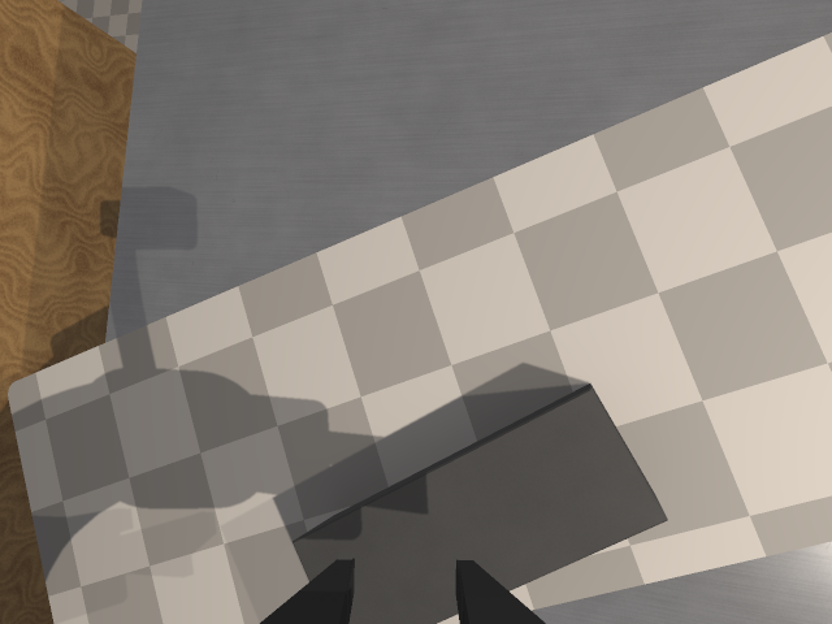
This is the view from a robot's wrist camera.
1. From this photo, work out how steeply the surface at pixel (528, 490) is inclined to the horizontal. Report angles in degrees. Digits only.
0
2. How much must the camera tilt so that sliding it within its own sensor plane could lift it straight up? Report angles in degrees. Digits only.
73
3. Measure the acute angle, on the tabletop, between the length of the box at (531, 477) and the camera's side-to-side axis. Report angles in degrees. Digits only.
28
